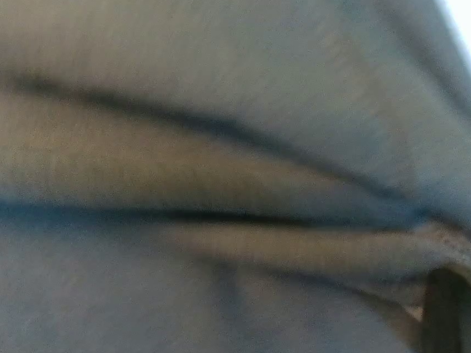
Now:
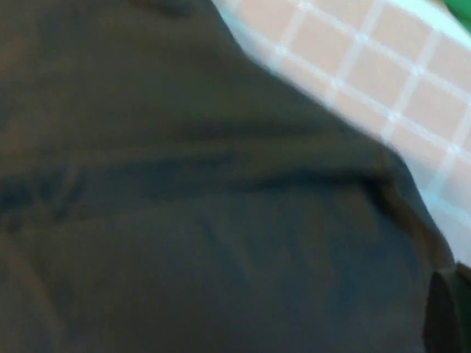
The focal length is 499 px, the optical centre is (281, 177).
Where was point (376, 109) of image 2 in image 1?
out of view
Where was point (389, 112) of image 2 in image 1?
out of view
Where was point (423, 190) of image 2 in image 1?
out of view
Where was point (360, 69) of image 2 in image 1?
out of view
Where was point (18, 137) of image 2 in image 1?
out of view
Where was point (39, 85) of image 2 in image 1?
out of view
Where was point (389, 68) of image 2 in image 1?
out of view
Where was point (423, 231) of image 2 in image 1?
out of view
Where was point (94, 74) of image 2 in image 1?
out of view
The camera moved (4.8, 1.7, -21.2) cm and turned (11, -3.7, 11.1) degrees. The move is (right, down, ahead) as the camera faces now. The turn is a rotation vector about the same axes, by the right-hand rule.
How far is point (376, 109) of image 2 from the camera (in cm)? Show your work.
Same point in image 1: out of view, so can't triangulate
Depth ~ 35.6 cm
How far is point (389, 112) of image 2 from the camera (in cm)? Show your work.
Same point in image 1: out of view, so can't triangulate
Depth ~ 35.7 cm
